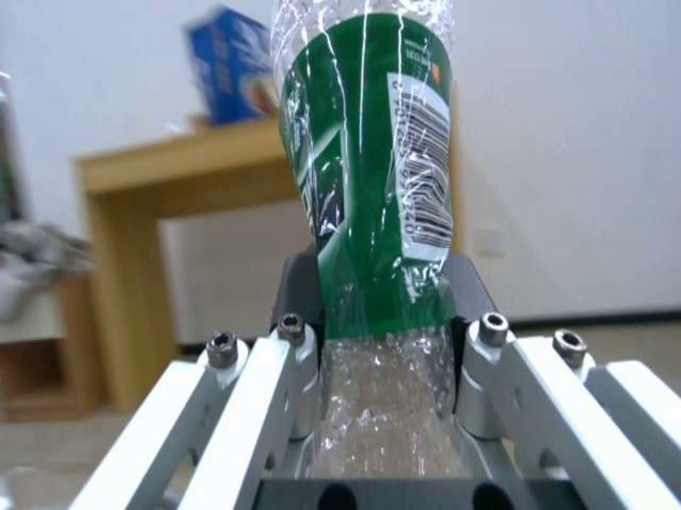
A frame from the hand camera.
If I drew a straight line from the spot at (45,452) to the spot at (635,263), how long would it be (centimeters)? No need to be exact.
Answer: 232 centimeters
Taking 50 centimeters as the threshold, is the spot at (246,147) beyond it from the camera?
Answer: yes
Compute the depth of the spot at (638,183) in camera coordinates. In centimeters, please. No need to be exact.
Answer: 136 centimeters
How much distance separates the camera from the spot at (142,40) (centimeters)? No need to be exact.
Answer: 143 centimeters
